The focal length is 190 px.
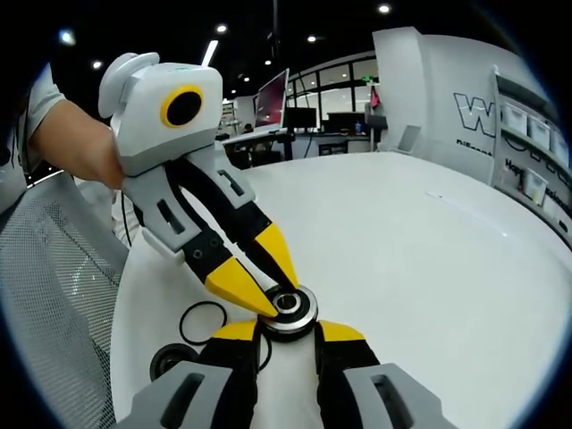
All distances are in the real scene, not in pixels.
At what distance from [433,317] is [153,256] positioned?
0.316m

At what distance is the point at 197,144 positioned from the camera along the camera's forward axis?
0.119m

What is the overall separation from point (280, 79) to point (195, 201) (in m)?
0.556

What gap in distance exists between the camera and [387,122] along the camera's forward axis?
6.026 ft

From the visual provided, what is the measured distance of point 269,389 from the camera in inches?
3.28

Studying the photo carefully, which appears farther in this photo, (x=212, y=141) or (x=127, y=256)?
(x=127, y=256)

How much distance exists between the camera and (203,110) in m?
0.094

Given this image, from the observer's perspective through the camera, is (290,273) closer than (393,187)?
Yes

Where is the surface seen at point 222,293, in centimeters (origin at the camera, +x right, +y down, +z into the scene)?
(-3.7, 3.7, 9.9)

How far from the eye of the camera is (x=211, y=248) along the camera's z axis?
10.2cm

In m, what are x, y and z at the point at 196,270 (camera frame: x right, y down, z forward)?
(-0.052, 0.024, 0.097)

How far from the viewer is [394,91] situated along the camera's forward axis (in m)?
1.557

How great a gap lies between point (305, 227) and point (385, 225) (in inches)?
4.50

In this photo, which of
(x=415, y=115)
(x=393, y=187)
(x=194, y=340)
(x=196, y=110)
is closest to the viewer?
(x=196, y=110)

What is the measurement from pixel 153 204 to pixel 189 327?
98mm

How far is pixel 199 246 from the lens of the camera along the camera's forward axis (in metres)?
0.100

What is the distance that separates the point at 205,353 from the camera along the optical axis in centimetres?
6.5

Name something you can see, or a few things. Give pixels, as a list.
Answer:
- dark rubber ring (289, 337)
